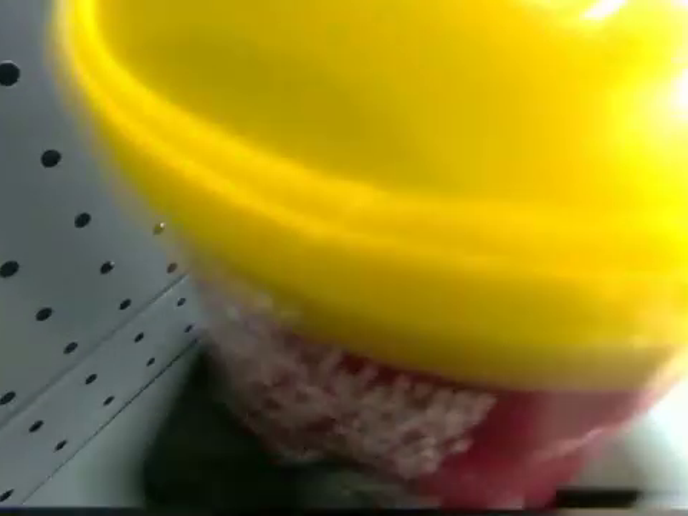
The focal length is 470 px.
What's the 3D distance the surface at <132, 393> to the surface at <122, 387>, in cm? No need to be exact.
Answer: Close to 1 centimetre.
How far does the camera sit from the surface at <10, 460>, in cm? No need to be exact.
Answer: Roughly 18 centimetres.
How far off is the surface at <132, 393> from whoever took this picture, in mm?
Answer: 222 millimetres or so.
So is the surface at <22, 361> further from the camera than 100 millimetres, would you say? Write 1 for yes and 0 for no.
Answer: 1
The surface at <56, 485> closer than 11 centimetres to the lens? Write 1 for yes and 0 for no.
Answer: 0
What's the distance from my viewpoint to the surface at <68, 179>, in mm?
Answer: The camera is 146 millimetres from the surface at <68, 179>.
